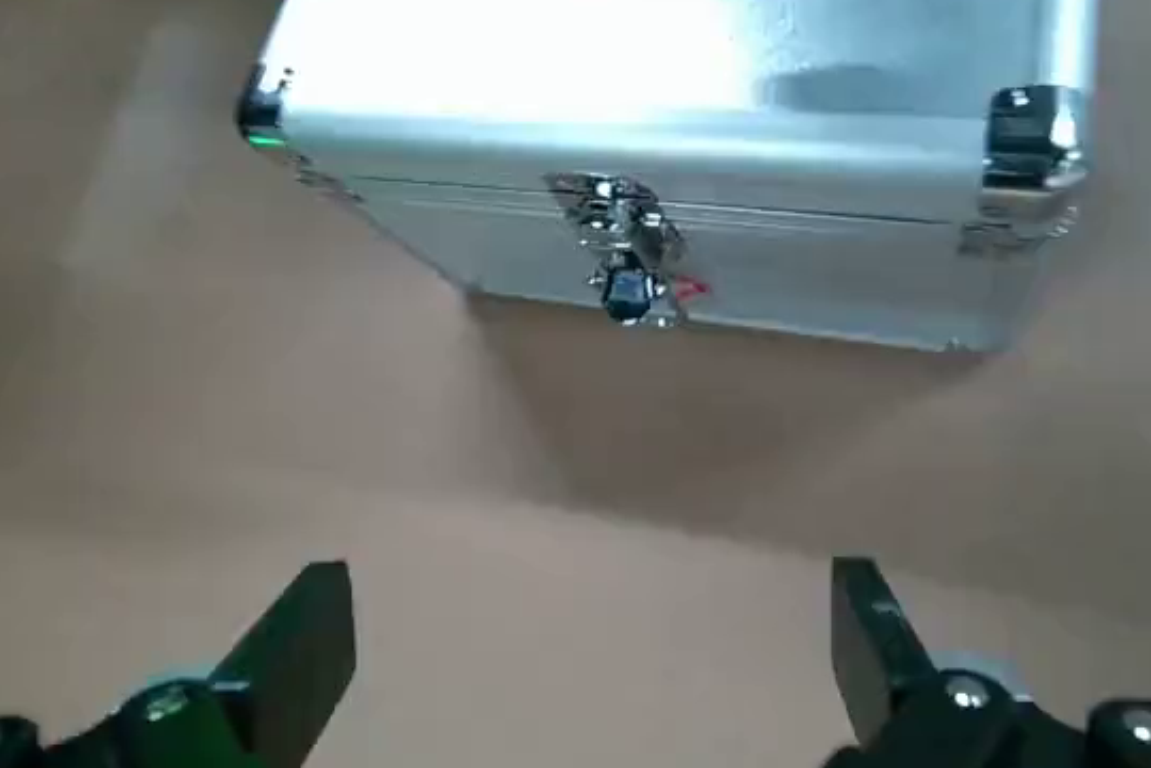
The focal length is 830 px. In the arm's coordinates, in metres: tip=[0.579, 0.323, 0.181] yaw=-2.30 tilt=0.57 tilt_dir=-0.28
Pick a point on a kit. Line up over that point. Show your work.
Kit: at (676, 41)
Where the gripper would land: (750, 594)
Offset right in the image ≈ 0.013 m (measured parallel to the ground, though from here the point appears left of the landing spot)
Offset up in the image ≈ 0.132 m
Image right, in the arm's axes = (cos(yaw), sin(yaw)) = (cos(-2.30), sin(-2.30)) = (-0.666, -0.746)
Image up, in the arm's axes = (-sin(yaw), cos(yaw)) = (0.746, -0.666)
Move = offset right × image right + offset up × image up = 0.013 × (-0.666, -0.746) + 0.132 × (0.746, -0.666) = (0.090, -0.098) m
Target = tip + move = (0.579, 0.323) + (0.090, -0.098) = (0.669, 0.225) m
Distance to move = √(0.090² + (-0.098)²) = 0.133 m
Lined up to begin with (within 0.02 m)? 0.133 ≥ 0.02, so no
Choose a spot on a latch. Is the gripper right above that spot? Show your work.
Latch: at (614, 216)
Where the gripper would land: (750, 594)
Offset right in the image ≈ -0.015 m
Offset up in the image ≈ 0.102 m
Image right, in the arm's axes = (cos(yaw), sin(yaw)) = (cos(-2.30), sin(-2.30)) = (-0.666, -0.746)
Image up, in the arm's axes = (-sin(yaw), cos(yaw)) = (0.746, -0.666)
Move = offset right × image right + offset up × image up = -0.015 × (-0.666, -0.746) + 0.102 × (0.746, -0.666) = (0.086, -0.057) m
Target = tip + move = (0.579, 0.323) + (0.086, -0.057) = (0.665, 0.266) m
Distance to move = √(0.086² + (-0.057)²) = 0.103 m
Lined up (within 0.02 m)? 0.103 ≥ 0.02, so no
